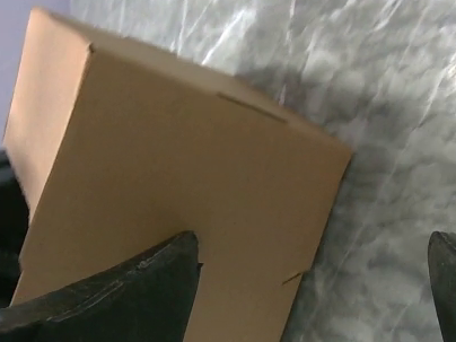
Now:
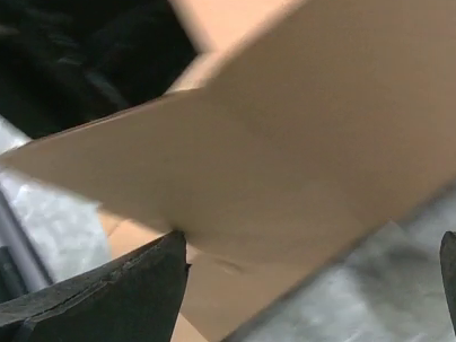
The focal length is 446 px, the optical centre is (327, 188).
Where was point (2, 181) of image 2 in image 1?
hidden
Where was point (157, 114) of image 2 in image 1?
moved
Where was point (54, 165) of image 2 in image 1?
moved
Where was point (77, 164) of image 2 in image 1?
moved
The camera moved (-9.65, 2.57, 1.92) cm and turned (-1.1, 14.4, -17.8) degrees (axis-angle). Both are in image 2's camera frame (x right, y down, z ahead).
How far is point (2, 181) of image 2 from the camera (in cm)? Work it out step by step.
Same point in image 1: hidden, so can't triangulate
Depth by eye ≈ 40.6 cm
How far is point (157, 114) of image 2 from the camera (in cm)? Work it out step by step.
Same point in image 1: it moved, so can't triangulate
Depth by eye ≈ 8.8 cm
